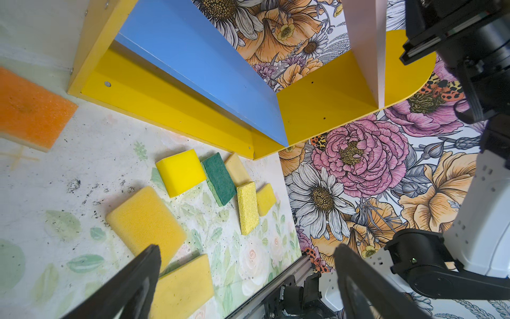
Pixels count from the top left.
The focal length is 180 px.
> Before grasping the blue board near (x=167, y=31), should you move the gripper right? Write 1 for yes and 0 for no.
0
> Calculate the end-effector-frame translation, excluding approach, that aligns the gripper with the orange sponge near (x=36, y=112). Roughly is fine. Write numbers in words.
left two hundred fifty-seven millimetres / up thirty-two millimetres
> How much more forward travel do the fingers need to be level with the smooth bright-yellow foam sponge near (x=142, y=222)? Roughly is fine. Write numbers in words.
one hundred forty-one millimetres
